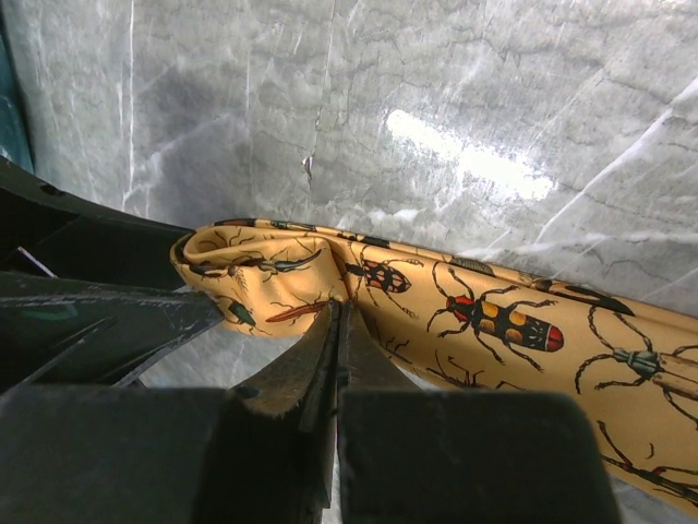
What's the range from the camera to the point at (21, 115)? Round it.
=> 36 cm.
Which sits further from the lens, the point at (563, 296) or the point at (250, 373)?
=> The point at (250, 373).
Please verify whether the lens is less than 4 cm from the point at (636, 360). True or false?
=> False.
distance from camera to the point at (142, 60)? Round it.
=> 20 cm.
